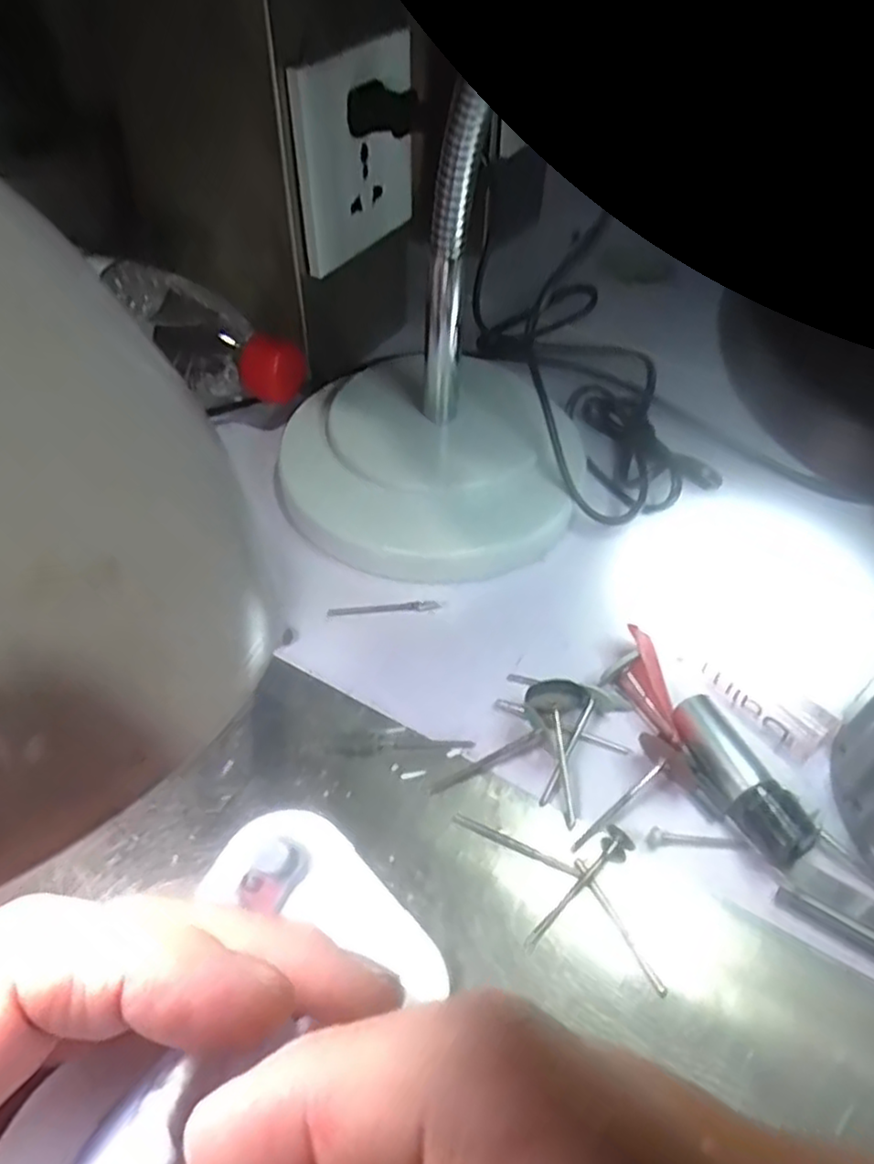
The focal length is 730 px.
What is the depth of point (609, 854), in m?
0.23
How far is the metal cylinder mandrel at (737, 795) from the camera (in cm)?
25.1
